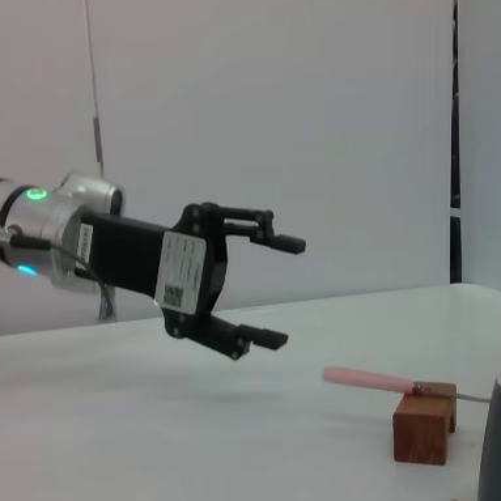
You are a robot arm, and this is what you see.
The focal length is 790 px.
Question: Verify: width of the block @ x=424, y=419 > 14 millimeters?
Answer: yep

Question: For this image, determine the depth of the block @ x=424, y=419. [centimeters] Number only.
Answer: 44.3

